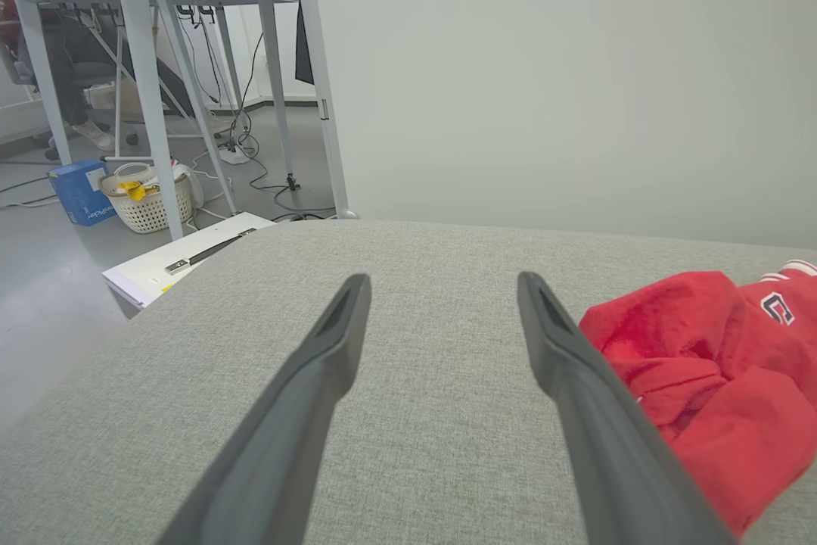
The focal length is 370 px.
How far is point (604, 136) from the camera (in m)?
0.525
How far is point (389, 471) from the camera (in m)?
0.181
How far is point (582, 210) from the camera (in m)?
0.589
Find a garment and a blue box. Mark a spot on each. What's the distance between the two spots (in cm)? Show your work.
Garment: pixel (767, 353), depth ≈ 18.6 cm
Blue box: pixel (75, 179), depth ≈ 109.9 cm
Difference in the image plane ≈ 131.0 cm
Depth difference = 109.9 - 18.6 = 91.3 cm
Straight-line distance = sqrt(difference in the image plane^2 + depth difference^2) = sqrt(131.0^2 + 91.3^2) = 159.7 cm
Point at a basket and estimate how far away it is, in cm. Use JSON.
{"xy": [142, 214], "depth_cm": 106.6}
